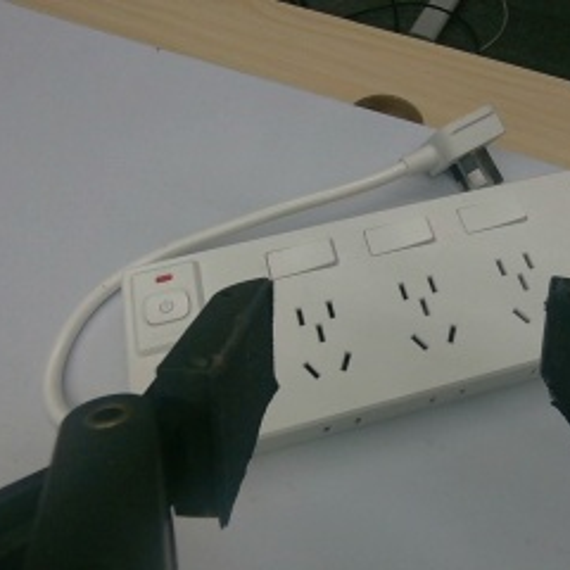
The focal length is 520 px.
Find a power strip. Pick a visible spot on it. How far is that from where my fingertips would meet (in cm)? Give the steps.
Where the fingertips would meet: at (403, 314), depth ~ 11.2 cm
Power strip: at (414, 281), depth ~ 21.9 cm
Ahead = object depth - fingertip depth = 21.9 - 11.2 = 10.7 cm
Right of the fingertips ~ 1.3 cm
Down from the fingertips ~ -0.8 cm
Straight-line distance = sqrt(ahead**2 + right**2 + down**2) = sqrt(10.7**2 + 1.3**2 + (-0.8)**2) = 10.8 cm
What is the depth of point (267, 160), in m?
0.28
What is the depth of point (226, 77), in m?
0.31
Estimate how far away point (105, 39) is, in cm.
33.1
